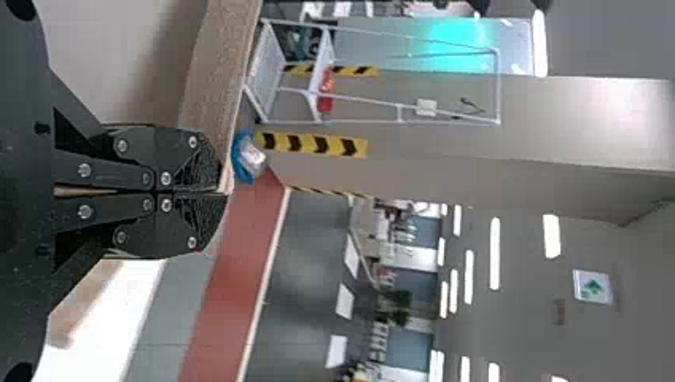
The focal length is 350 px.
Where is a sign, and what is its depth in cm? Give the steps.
Pixel: (591, 282)
Edges: (593, 272), (593, 301)
Size in the image = 301 - 272 = 29 px
True size ≈ 21.0 cm
Distance = focal length · true size / size in the image = 350 · 21.0 / 29 = 253.4 cm
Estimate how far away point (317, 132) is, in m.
2.34
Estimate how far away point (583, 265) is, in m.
3.09
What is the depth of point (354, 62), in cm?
258.3
